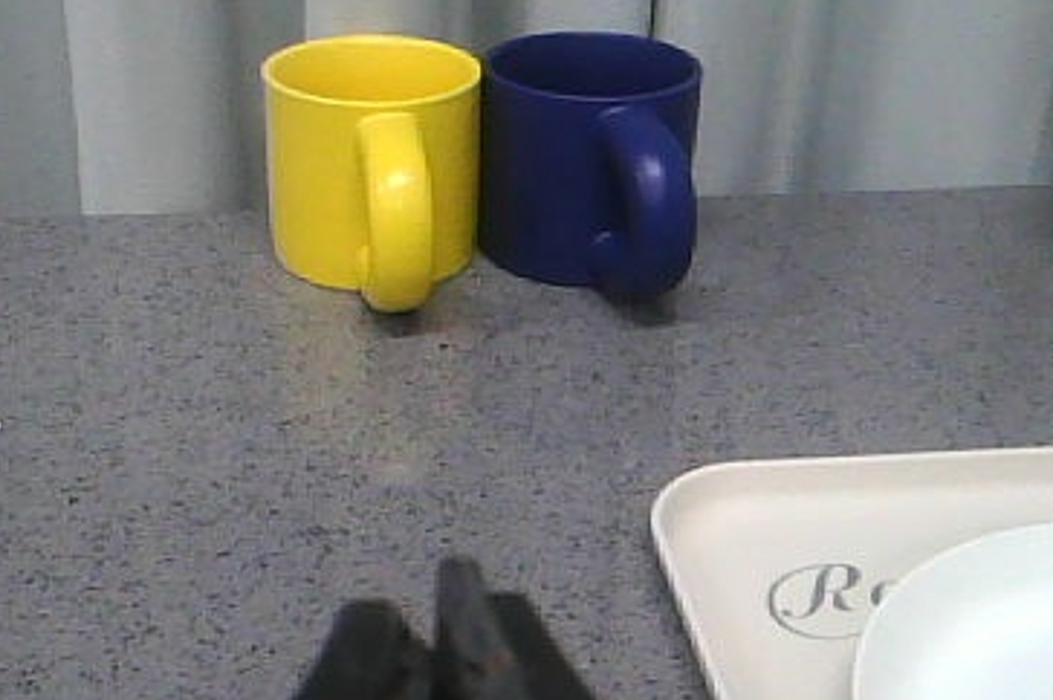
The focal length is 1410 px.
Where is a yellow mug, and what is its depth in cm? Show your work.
Position in the image: (371, 114)
Opposite edges: (270, 173), (475, 173)
Size in pixels = 475 - 270 = 205 px
Actual size ~ 8.3 cm
Distance from the camera = focal length * actual size / size in pixels = 1410 * 8.3 / 205 = 57.1 cm
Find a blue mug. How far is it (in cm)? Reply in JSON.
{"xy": [588, 111], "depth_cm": 53.8}
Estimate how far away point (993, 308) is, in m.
0.564
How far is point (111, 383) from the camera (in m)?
0.513
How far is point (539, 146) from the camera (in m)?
0.555
